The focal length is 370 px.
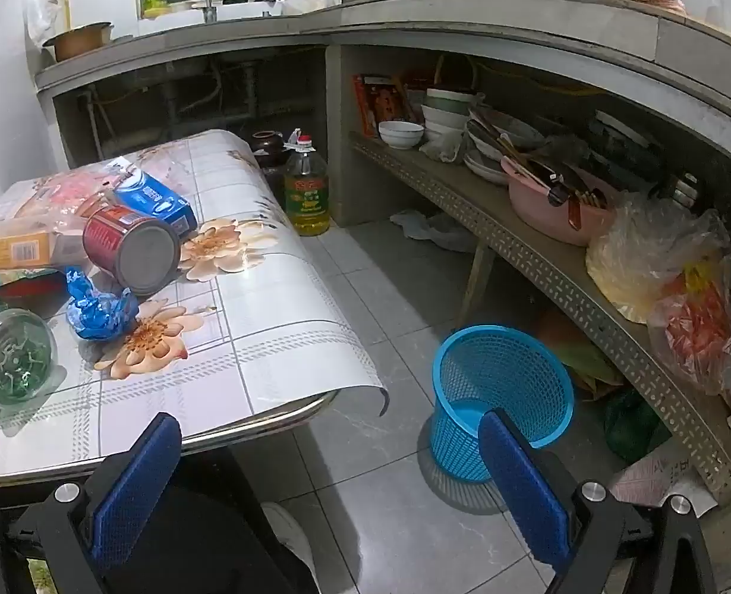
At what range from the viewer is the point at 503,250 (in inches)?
25.54

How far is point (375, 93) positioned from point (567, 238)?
74.8cm

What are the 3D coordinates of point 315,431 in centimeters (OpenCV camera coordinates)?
(-9.6, 26.9, 69.4)

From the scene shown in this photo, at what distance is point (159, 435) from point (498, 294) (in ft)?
3.557

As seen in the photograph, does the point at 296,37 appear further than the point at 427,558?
Yes

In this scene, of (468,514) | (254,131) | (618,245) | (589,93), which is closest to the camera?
(618,245)

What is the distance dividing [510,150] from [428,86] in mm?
625

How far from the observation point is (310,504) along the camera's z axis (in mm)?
573

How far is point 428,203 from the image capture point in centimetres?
140.8

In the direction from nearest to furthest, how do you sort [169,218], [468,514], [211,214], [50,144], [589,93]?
1. [169,218]
2. [211,214]
3. [468,514]
4. [589,93]
5. [50,144]

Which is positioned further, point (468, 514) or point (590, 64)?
point (468, 514)

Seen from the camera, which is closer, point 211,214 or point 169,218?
point 169,218

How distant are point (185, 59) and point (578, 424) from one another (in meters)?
1.611

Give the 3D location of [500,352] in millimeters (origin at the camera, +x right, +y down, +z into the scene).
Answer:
(259, 102, 660)

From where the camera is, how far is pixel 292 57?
1.334m

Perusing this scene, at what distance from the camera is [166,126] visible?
1302 mm

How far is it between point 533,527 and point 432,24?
686mm

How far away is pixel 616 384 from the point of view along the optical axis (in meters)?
0.616

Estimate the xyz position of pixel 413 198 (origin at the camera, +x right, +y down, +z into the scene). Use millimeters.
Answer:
(189, -381, 1376)

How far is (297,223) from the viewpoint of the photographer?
1.252 metres

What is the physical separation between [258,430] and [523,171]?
24.30 inches

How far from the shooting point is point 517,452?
0.083m

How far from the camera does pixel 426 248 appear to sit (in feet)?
4.092
